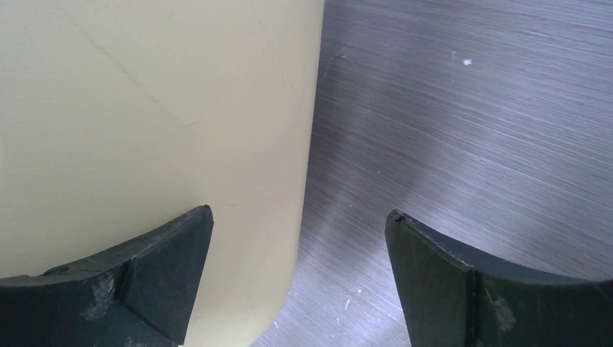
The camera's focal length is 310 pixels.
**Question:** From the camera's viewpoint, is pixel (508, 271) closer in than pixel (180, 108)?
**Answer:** yes

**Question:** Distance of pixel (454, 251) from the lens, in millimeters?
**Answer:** 91 mm

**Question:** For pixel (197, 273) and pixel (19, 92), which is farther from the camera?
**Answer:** pixel (197, 273)

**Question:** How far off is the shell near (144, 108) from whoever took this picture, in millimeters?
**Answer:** 117 mm

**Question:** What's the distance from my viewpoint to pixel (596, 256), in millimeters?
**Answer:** 300 mm

